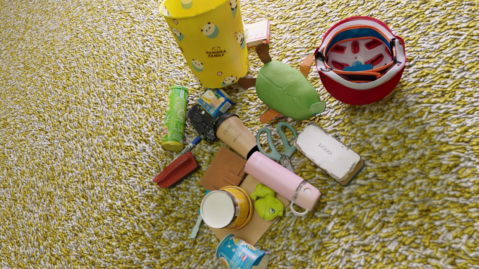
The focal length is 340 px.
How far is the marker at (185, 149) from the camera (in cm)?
110.2
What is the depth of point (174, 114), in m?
1.099
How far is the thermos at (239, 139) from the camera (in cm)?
99.3
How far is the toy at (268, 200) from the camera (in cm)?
89.9
